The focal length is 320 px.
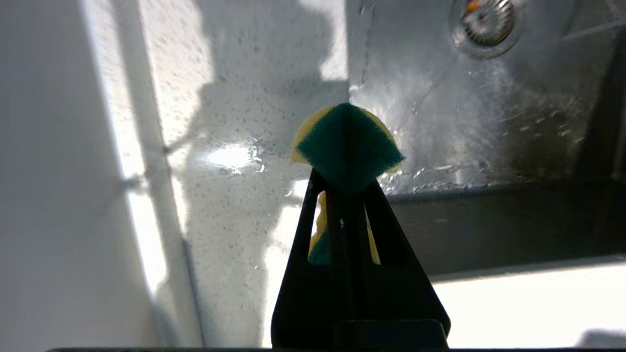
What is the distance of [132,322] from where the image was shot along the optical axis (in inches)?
8.98

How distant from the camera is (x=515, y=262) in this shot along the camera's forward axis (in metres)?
0.339

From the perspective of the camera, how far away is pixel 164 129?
273 mm

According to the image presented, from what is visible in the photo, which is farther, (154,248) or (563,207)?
(563,207)

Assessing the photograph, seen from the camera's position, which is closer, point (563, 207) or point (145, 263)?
point (145, 263)

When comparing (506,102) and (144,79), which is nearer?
(144,79)

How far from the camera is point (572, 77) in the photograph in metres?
0.516

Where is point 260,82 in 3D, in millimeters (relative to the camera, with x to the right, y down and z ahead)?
(-45, -85, 274)

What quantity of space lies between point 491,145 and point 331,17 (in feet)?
1.266

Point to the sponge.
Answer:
(347, 146)

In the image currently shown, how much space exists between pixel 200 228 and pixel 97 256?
105 millimetres

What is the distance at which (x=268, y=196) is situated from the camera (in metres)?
0.299

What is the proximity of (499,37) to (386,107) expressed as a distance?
210mm

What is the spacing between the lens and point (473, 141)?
523 millimetres

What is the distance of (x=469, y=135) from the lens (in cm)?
52.3

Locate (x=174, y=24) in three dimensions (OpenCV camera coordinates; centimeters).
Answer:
(-11.2, -12.6, 25.4)

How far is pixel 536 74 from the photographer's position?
20.18 inches

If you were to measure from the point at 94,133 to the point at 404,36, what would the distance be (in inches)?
17.29
